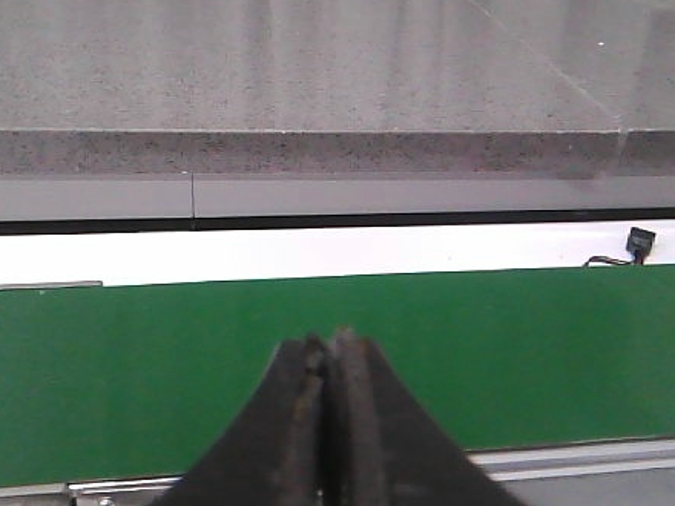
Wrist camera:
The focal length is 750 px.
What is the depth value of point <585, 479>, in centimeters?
45.3 cm
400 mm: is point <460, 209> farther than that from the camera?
yes
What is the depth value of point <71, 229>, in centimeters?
64.7 cm
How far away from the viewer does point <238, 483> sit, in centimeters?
7.5 cm
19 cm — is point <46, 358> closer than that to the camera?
no
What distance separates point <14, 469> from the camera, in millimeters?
343 mm
